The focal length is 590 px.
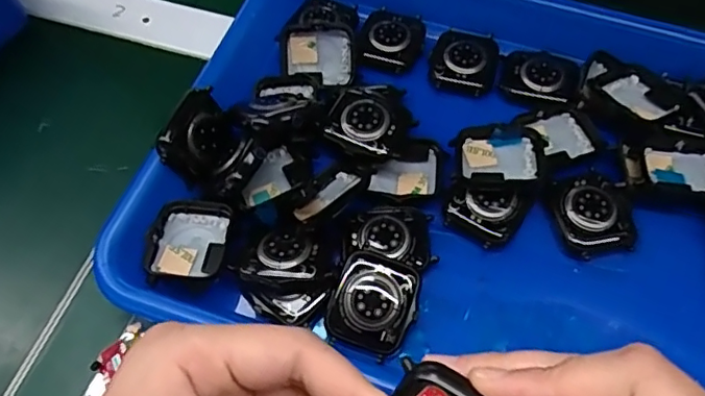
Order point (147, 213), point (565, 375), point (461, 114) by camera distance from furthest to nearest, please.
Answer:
point (461, 114)
point (147, 213)
point (565, 375)

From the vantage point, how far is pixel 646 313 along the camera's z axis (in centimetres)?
27.0

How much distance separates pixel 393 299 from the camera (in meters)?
0.26

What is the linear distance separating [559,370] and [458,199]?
0.472 ft

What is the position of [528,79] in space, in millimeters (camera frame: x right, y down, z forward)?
(98, -66, 329)

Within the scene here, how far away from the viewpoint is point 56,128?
0.35 metres

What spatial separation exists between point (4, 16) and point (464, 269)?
1.031 feet

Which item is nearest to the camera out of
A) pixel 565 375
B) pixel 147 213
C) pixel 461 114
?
pixel 565 375

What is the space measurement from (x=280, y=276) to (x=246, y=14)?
158mm

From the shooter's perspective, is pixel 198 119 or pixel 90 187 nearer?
pixel 198 119

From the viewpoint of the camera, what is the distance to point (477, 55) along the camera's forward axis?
337 mm

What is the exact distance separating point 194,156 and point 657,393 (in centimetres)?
22.1

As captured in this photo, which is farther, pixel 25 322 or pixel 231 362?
pixel 25 322

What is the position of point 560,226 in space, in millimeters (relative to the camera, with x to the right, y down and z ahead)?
(101, 14, 287)

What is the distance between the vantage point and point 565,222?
28.4 centimetres

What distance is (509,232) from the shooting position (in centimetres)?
28.8

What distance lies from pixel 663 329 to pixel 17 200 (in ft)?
1.12

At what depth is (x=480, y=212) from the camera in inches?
11.30

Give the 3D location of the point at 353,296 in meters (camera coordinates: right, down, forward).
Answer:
(0.000, 0.043, 0.258)

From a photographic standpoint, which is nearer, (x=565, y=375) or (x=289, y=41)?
(x=565, y=375)

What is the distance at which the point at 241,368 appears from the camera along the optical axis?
16.8 centimetres

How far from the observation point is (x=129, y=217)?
0.891 ft

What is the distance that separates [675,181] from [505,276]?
3.76 inches
